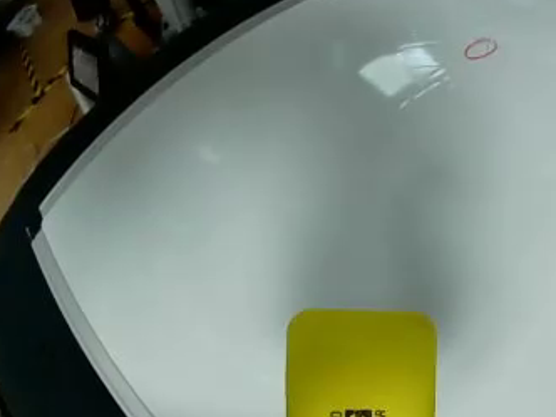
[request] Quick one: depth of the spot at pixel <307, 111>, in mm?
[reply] around 240 mm
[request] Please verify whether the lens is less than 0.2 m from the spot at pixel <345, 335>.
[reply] yes
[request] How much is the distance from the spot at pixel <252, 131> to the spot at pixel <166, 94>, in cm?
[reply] around 9.1 cm
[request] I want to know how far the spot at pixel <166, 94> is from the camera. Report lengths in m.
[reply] around 0.272 m
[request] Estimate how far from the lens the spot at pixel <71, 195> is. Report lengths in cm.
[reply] around 26.1 cm
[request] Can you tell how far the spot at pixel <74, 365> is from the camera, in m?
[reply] around 0.214 m
